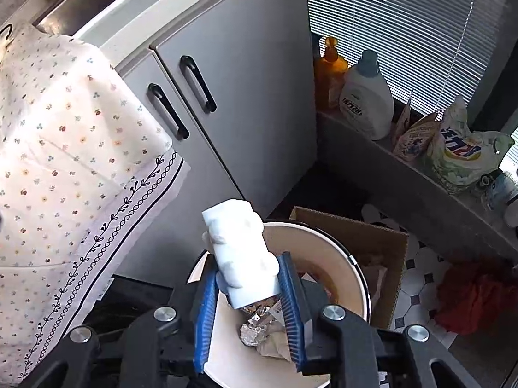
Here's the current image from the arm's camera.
Question: In the real world, how wide is the white tissue at pixel (247,268) in meters? No need to be exact. Reply in plain English.
Answer: The width across the white tissue at pixel (247,268) works out to 0.02 m.

Question: Please estimate how far the cardboard box at pixel (362,239) lies from the red cloth at pixel (475,293). Measure in meters. No need to be exact. Reply in plain English.
Answer: The segment joining the cardboard box at pixel (362,239) and the red cloth at pixel (475,293) has a length of 0.45 m.

Question: The white tissue at pixel (247,268): how long in meters? No need to be exact. Reply in plain English.
Answer: The overall length of the white tissue at pixel (247,268) works out to 0.04 m.

Question: the depth at the cardboard box at pixel (362,239) in meters? No need to be exact. Reply in plain English.
Answer: From the viewpoint of this photo, the cardboard box at pixel (362,239) is 0.64 m away.

